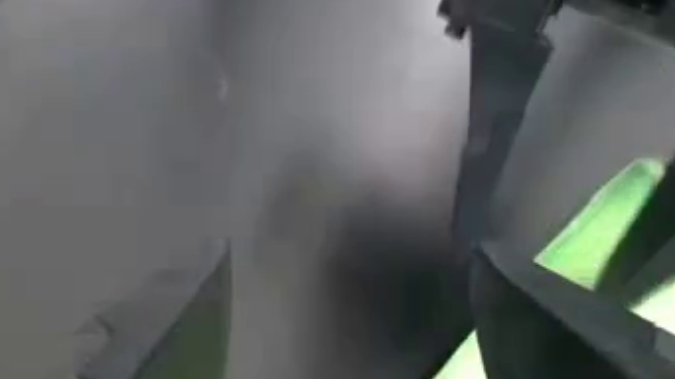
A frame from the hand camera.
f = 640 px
camera range to point (x=589, y=52): 29 cm
depth at point (x=431, y=356): 19 cm
further back: point (x=143, y=364) or point (x=429, y=32): point (x=429, y=32)
